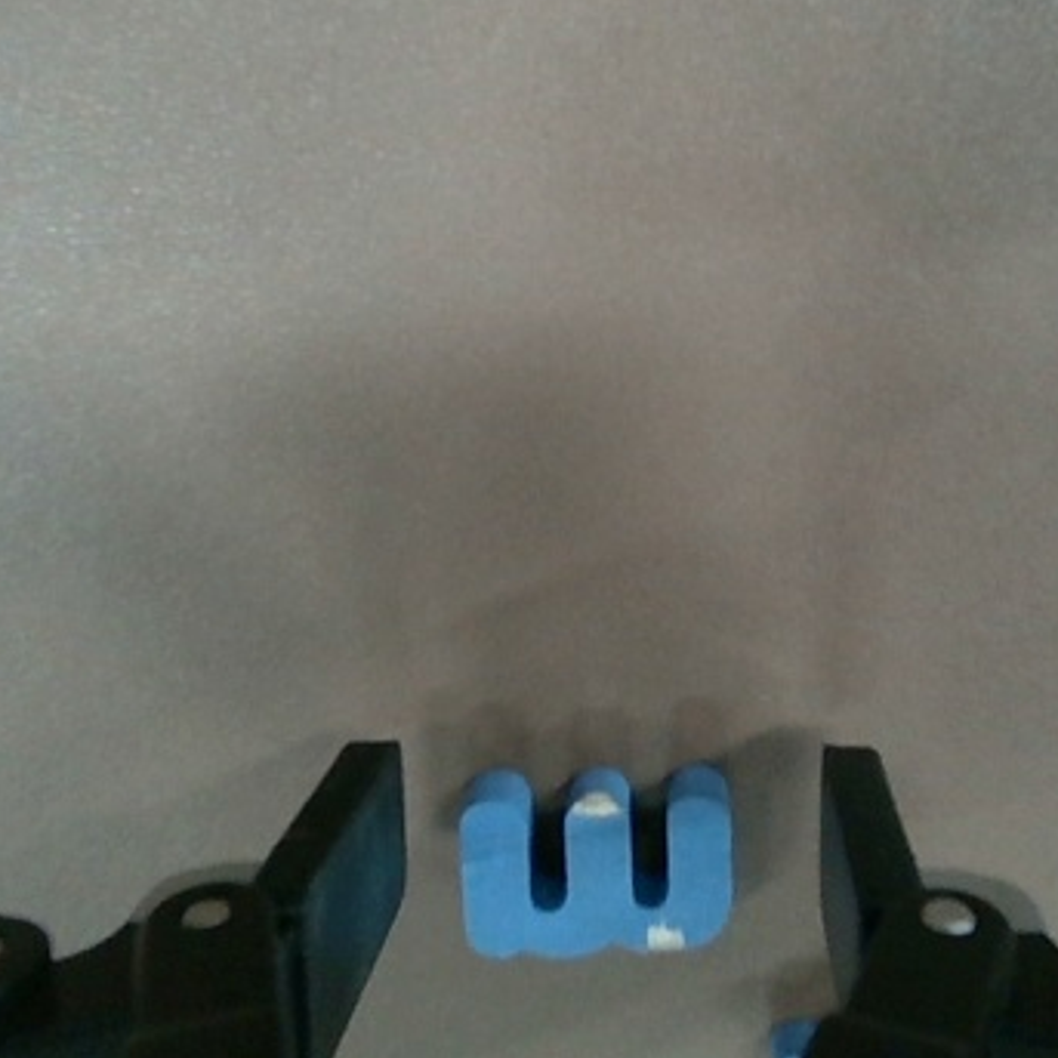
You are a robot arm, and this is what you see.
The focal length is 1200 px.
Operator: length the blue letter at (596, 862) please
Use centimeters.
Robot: 3.6
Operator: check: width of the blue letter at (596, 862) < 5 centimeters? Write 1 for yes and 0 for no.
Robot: 1
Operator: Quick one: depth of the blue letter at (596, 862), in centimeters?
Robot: 16.0
